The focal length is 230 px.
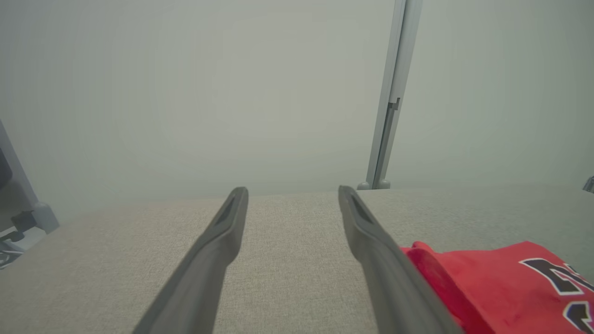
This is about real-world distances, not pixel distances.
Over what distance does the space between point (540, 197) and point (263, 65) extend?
65.7 cm

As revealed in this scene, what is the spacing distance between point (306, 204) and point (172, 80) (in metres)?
0.450

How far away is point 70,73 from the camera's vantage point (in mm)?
490

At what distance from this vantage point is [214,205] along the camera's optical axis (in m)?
0.375

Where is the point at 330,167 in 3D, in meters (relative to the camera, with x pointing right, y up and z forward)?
(0.104, 0.028, 0.701)

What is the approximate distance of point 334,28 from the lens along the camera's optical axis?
54.8 centimetres

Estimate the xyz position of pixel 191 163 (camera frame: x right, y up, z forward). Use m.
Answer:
(-0.293, 0.037, 0.627)

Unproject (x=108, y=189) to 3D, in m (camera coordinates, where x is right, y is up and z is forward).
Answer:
(-0.524, -0.035, 0.615)

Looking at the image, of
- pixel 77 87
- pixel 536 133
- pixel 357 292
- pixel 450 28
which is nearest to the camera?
pixel 357 292

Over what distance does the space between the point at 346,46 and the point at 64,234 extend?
67.2 cm

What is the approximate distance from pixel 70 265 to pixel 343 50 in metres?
0.658

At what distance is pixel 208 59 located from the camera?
532 millimetres

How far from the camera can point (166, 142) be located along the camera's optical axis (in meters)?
0.591

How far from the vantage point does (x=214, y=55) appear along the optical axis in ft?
1.742

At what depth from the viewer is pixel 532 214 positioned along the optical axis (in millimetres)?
357

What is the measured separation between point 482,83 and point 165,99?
88.7 centimetres

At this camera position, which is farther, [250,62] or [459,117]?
[459,117]

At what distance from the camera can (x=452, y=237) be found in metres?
0.294

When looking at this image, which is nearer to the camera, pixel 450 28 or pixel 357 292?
pixel 357 292

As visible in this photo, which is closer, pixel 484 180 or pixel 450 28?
pixel 450 28

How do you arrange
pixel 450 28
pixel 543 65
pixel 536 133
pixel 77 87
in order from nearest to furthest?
pixel 77 87 → pixel 450 28 → pixel 543 65 → pixel 536 133

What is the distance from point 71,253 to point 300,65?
1.855 feet

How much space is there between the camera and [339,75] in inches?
23.41
